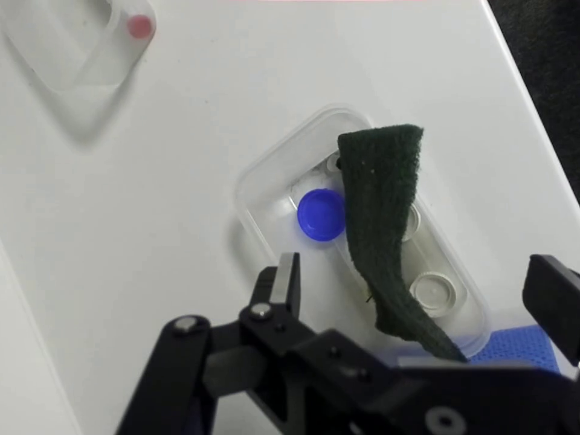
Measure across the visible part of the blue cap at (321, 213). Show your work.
Physical size ≈ 4.0 cm
Edge pixels: (321, 189), (321, 241)
Size in the image = 241 - 189 = 52 px
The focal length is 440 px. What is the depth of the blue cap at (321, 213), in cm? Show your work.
Distance from the camera = focal length · physical size / size in the image = 440 · 4.0 / 52 = 33.8 cm
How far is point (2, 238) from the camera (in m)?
0.535
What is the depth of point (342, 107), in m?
0.327
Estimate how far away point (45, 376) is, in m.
0.536
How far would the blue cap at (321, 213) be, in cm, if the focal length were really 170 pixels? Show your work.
Distance from the camera = focal length · physical size / size in the image = 170 · 4.0 / 52 = 13.1 cm
